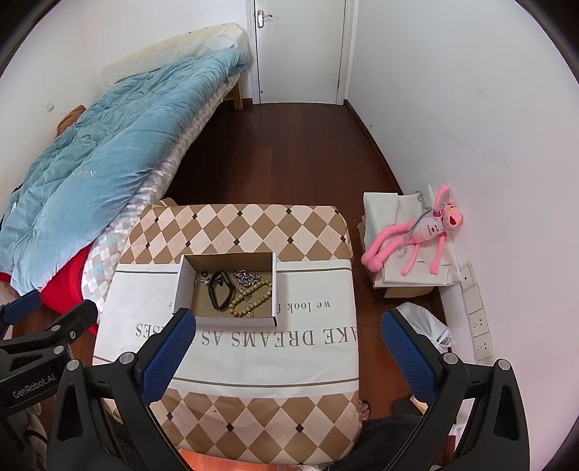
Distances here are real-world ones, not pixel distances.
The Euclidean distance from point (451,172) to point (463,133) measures 6.8 inches.
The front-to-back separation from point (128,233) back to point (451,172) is 5.7 inches.
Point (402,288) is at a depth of 29.3 inches.
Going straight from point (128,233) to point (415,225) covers 38.6 inches.
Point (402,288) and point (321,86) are 80.5 inches apart.
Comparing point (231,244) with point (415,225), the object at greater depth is point (415,225).
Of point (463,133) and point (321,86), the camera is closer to point (463,133).
